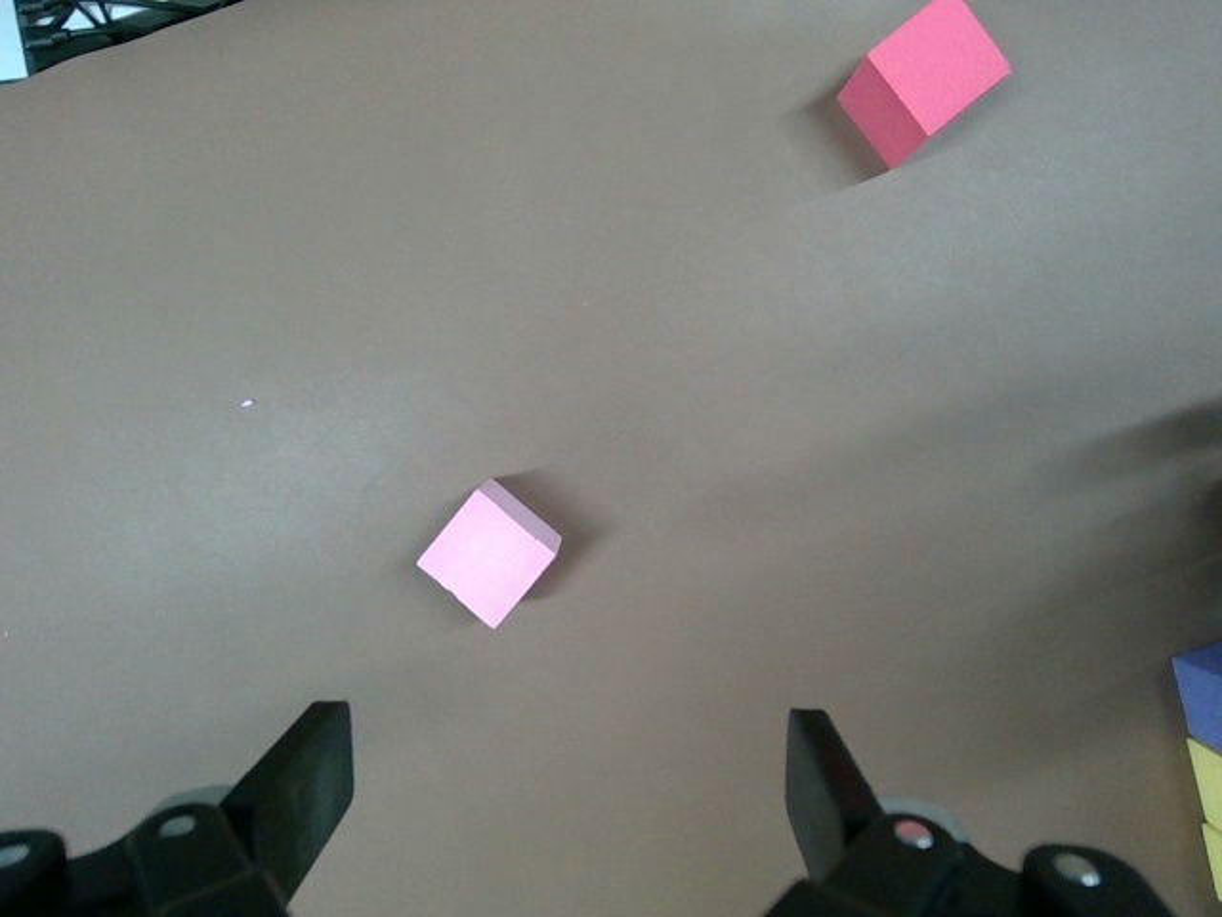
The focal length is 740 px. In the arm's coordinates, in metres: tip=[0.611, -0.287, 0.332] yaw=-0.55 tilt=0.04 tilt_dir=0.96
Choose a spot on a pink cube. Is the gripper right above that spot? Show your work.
Pink cube: pixel (940, 62)
Going straight down, the gripper lands at: (601, 533)
Gap right in the picture ≈ 0.200 m
Gap up in the picture ≈ 0.277 m
Picture right, in the arm's axes = (cos(yaw), sin(yaw)) = (cos(-0.55), sin(-0.55)) = (0.853, -0.523)
Picture up, in the arm's axes = (-sin(yaw), cos(yaw)) = (0.523, 0.853)
Move = gap right · picture right + gap up · picture up = 0.200 · (0.853, -0.523) + 0.277 · (0.523, 0.853) = (0.315, 0.132) m
Goal = tip + move = (0.611, -0.287) + (0.315, 0.132) = (0.926, -0.155) m
Distance to move = √(0.315² + 0.132²) = 0.342 m
Lined up (within 0.02 m)? 0.342 ≥ 0.02, so no
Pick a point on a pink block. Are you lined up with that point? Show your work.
Pink block: pixel (493, 549)
Going straight down, the gripper lands at: (601, 533)
Gap right in the picture ≈ -0.063 m
Gap up in the picture ≈ 0.000 m
Picture right, in the arm's axes = (cos(yaw), sin(yaw)) = (cos(-0.55), sin(-0.55)) = (0.853, -0.523)
Picture up, in the arm's axes = (-sin(yaw), cos(yaw)) = (0.523, 0.853)
Move = gap right · picture right + gap up · picture up = -0.063 · (0.853, -0.523) + 0.000 · (0.523, 0.853) = (-0.054, 0.033) m
Goal = tip + move = (0.611, -0.287) + (-0.054, 0.033) = (0.557, -0.254) m
Distance to move = √((-0.054)² + 0.033²) = 0.063 m
Lined up (within 0.02 m)? 0.063 ≥ 0.02, so no
